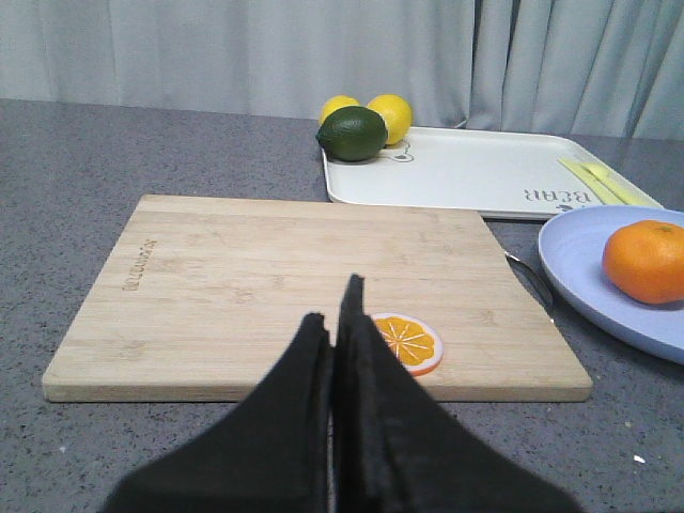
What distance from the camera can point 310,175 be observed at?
0.620 metres

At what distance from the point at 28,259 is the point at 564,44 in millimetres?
752

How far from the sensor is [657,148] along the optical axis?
84.0 cm

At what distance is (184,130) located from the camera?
71.3 centimetres

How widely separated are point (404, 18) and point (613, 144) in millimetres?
386

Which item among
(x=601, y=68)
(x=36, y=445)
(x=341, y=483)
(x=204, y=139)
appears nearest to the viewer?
(x=341, y=483)

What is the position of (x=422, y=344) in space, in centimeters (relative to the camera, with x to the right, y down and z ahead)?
(5.2, 7.3, 34.1)

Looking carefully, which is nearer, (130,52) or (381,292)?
(381,292)

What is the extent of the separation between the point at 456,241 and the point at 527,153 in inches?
13.35

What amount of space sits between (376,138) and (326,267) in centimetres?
26.5

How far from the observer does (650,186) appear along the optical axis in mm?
687

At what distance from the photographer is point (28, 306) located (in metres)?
0.371

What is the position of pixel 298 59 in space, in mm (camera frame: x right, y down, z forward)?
(-65, -254, 770)

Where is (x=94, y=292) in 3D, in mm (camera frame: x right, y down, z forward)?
(-172, 41, 365)

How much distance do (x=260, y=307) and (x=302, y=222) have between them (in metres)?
0.130

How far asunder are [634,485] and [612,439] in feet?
0.100

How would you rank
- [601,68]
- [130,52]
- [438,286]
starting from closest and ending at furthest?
[438,286] < [130,52] < [601,68]

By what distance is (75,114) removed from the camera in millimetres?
730

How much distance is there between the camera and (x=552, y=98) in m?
0.834

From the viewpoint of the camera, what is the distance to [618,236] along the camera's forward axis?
449mm

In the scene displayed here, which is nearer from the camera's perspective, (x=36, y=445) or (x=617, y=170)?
(x=36, y=445)

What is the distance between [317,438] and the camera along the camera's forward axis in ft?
0.266

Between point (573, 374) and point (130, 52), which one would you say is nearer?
point (573, 374)
